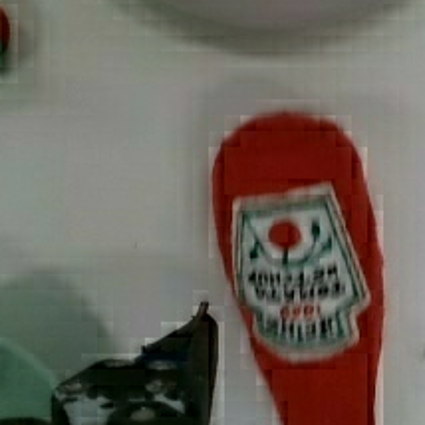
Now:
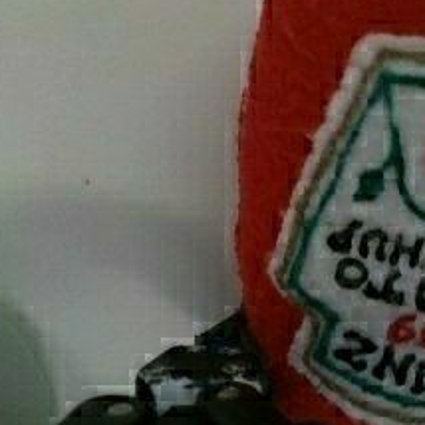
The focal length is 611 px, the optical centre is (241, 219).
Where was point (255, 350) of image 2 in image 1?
on the gripper
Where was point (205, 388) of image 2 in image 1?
on the gripper
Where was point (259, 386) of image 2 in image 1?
on the gripper
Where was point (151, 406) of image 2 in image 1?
on the gripper
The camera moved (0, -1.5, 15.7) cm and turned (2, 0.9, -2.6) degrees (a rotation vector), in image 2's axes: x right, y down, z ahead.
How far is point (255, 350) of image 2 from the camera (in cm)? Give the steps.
Same point in image 1: it moves with the camera, so can't triangulate
Estimated depth ~ 12.9 cm
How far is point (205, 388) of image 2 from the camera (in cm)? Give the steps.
Same point in image 1: it moves with the camera, so can't triangulate
Estimated depth ~ 11.3 cm
